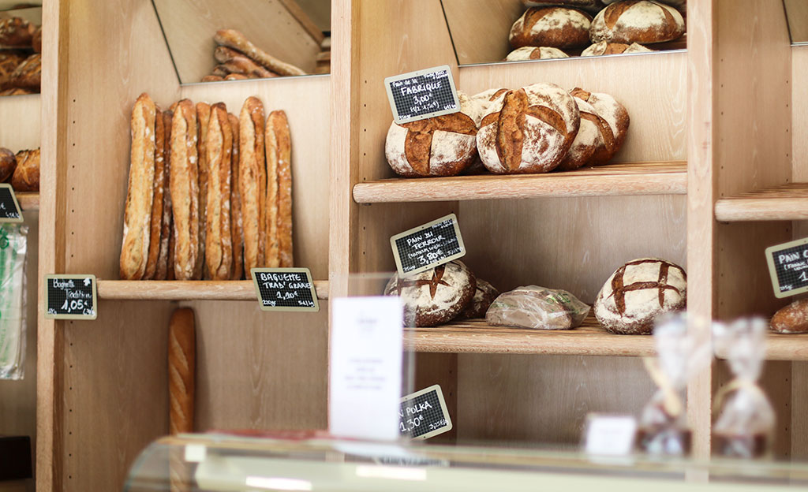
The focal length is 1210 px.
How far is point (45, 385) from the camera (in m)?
3.106
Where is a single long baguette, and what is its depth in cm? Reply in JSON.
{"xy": [138, 191], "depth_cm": 326.4}
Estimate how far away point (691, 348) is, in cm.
204.6
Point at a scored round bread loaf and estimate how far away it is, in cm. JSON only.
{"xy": [528, 130], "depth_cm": 278.8}
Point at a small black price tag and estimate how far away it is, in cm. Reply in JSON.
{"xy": [422, 95], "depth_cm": 287.8}
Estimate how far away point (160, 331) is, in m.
3.517
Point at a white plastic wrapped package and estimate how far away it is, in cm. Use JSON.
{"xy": [537, 308], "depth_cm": 281.1}
